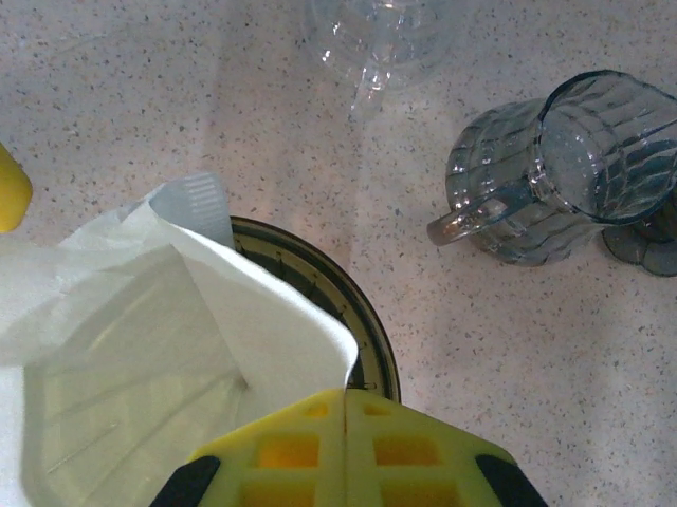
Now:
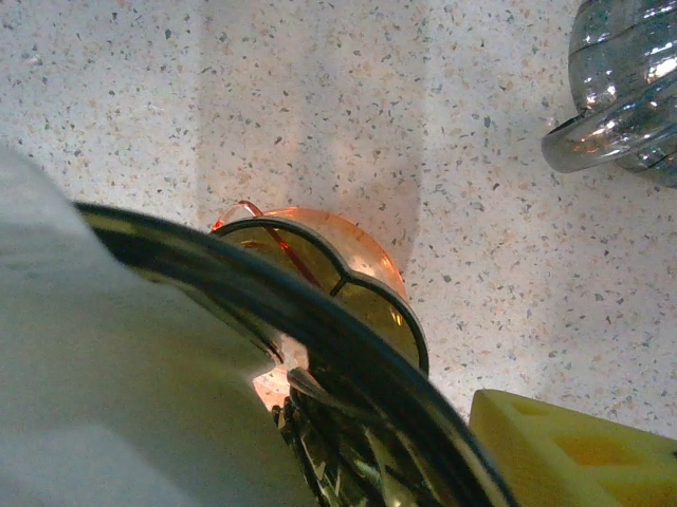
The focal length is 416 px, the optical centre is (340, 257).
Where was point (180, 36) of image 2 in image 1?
[190, 131]
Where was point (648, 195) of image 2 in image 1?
[496, 268]
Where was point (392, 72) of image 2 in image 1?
[337, 173]
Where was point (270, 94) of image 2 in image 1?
[251, 178]
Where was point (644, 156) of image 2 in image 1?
[489, 243]
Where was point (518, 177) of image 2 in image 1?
[416, 250]
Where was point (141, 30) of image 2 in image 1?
[161, 123]
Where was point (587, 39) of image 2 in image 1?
[455, 169]
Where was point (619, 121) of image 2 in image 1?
[463, 217]
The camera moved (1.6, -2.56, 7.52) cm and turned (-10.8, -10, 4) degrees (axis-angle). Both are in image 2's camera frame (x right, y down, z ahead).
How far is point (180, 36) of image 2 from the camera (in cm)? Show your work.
In image 1: (190, 131)
Lens distortion: small
Corrected for the turn = (190, 131) rotated by (10.8, 10, -4) degrees = (249, 57)
Parallax in x = 249 - 180 = 69 px
Pixels from centre = 249 - 340 = -91 px
Depth = (focal length × move right - pixels from centre × move ahead) / parallax = (416 × 1.6 - (-91) × 7.52) / 69 = (665.6 - (-684.32)) / 69 = 1349.92 / 69 = 19.6 cm
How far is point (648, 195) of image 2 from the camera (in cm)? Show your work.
In image 1: (496, 268)
Lens distortion: small
Corrected for the turn = (496, 268) rotated by (10.8, 10, -4) degrees = (587, 171)
Parallax in x = 587 - 648 = -61 px
Pixels from centre = 587 - 340 = 247 px
Depth = (focal length × move right - pixels from centre × move ahead) / parallax = (416 × 1.6 - 247 × 7.52) / (-61) = (665.6 - 1857.44) / (-61) = -1191.84 / (-61) = 19.5 cm
